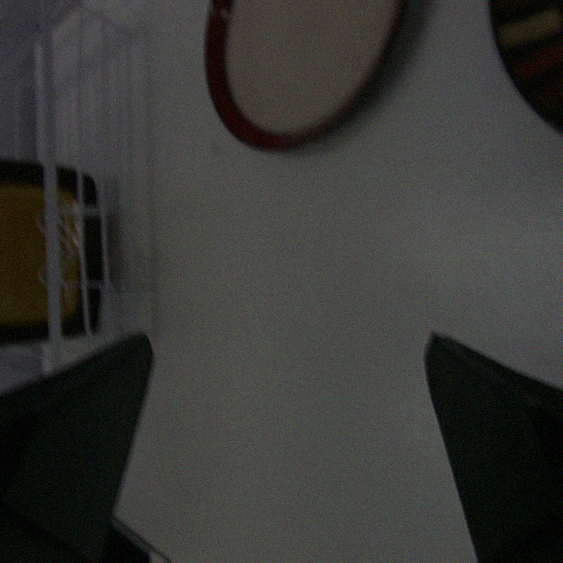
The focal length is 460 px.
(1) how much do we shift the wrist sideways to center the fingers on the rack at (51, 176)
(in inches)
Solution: Probably 8.8 inches to the left.
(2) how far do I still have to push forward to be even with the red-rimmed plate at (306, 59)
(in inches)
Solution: Roughly 10.6 inches.
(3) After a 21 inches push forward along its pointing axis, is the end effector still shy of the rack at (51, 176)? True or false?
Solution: False
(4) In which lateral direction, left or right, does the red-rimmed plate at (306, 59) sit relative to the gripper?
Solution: Right.
